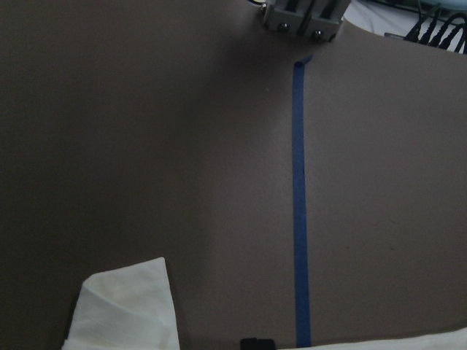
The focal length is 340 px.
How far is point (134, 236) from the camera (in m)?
0.242
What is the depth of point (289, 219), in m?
0.271
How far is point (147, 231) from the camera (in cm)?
24.5
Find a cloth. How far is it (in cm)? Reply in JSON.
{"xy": [124, 311], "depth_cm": 21.9}
